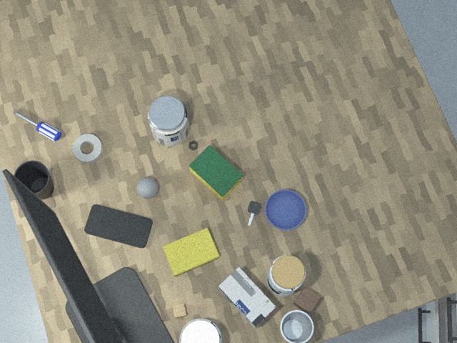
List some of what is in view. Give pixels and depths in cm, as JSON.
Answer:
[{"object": "key", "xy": [253, 209], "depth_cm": 153.2}, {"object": "block", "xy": [306, 301], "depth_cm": 144.1}]

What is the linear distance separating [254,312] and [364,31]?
732 millimetres

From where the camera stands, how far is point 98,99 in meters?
1.607

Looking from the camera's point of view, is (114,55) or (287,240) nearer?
(287,240)

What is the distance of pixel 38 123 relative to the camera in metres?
1.567

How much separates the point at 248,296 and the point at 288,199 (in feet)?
0.814

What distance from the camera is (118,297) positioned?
57.94 inches

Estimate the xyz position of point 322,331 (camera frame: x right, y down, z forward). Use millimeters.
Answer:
(201, 342, 1463)

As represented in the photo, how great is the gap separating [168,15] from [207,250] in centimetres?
59.1

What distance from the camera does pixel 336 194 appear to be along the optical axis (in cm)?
154.5

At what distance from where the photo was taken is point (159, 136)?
1.518m

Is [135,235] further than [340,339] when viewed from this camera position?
No

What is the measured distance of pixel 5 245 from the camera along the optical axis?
7.134 ft

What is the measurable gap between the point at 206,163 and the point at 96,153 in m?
0.255

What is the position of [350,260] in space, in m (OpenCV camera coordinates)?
(0.270, 0.196, 1.505)

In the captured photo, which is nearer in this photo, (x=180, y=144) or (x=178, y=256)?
(x=178, y=256)

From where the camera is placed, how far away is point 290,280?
4.443ft

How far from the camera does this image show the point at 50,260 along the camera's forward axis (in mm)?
1057
